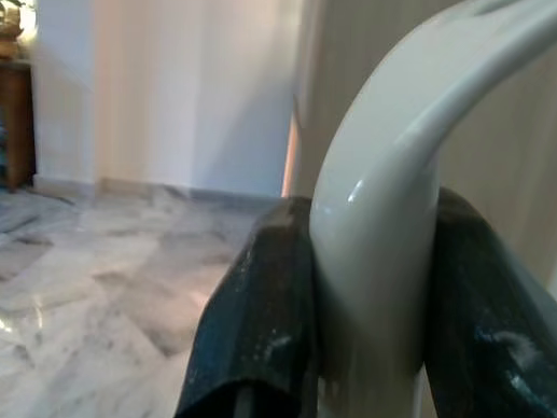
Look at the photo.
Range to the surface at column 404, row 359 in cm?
Approximately 7.2 centimeters.
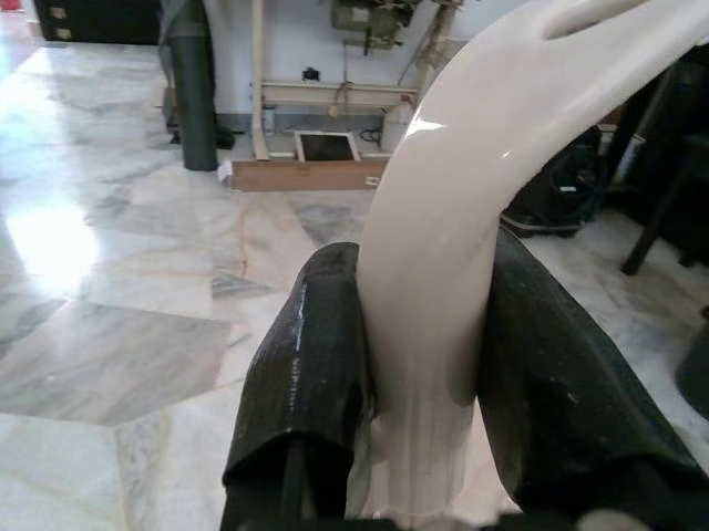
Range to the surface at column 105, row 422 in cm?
Approximately 79.8 centimeters.
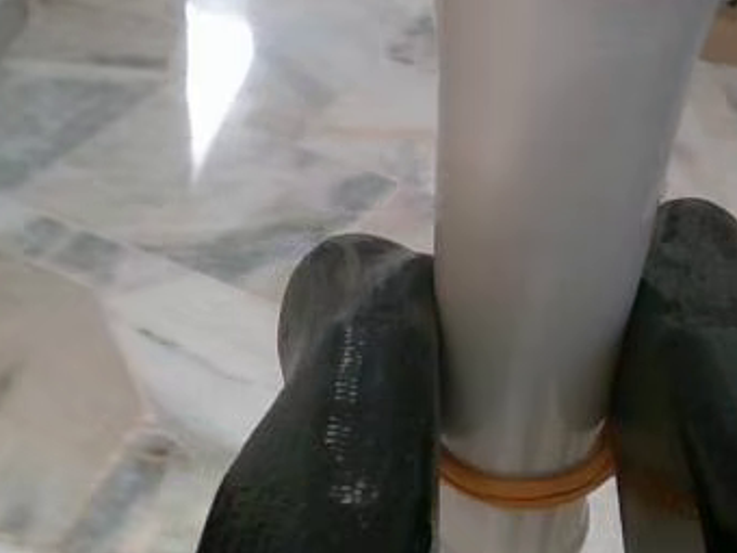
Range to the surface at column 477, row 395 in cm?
Approximately 8.9 centimeters.
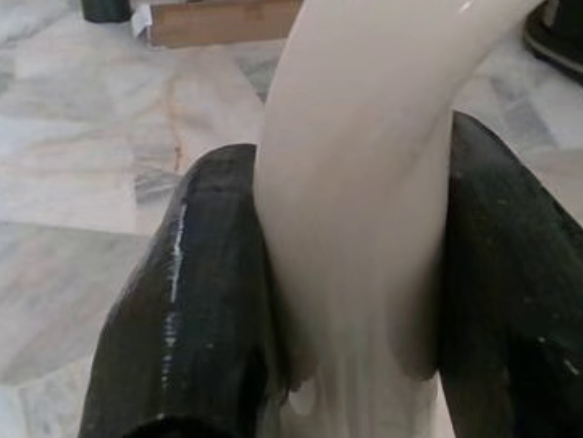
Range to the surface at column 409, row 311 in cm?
Approximately 7.2 centimeters.
